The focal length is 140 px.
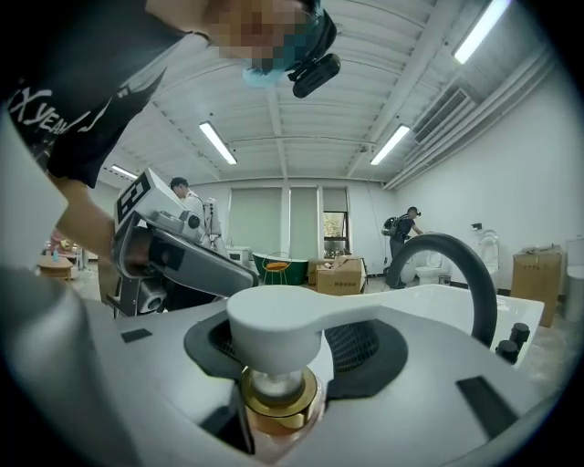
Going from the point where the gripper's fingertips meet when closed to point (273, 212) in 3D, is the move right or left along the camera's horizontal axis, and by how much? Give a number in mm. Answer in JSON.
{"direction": "left", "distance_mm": 570}

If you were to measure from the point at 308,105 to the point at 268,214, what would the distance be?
110.82 inches

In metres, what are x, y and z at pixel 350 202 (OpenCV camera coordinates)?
(1.624, -0.746, 3.700)

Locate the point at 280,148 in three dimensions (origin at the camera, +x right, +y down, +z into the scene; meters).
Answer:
(-0.255, -1.599, 2.481)

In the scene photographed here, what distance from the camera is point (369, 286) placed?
252.9 cm

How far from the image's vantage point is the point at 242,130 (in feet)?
7.17

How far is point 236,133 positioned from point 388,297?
3207 mm

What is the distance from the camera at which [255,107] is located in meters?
1.69

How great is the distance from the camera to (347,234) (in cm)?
380.5

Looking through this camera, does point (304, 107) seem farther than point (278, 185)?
No

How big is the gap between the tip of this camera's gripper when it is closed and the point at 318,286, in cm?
239.4

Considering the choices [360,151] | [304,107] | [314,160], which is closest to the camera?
[304,107]

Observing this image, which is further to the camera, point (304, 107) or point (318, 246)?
point (318, 246)

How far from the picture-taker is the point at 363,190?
12.166ft

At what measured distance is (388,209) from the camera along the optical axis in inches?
140.16

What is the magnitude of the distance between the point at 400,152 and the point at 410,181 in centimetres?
93.0

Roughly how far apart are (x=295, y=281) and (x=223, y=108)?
3516 mm

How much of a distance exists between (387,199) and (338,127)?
104.88 inches

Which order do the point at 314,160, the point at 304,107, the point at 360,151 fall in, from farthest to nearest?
the point at 314,160
the point at 360,151
the point at 304,107

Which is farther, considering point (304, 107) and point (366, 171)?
point (366, 171)

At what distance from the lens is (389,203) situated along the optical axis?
3577 mm

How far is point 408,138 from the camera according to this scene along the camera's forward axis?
1.97 metres

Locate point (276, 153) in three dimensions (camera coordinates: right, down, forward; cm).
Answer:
(-40.7, -176.0, 295.8)

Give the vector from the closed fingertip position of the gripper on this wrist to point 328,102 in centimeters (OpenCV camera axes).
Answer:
(52.5, -195.8, 149.7)

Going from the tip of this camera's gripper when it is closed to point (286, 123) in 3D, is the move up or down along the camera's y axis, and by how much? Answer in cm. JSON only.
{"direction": "up", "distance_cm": 191.3}

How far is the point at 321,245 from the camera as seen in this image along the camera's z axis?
3.72m

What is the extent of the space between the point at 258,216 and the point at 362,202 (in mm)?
3023
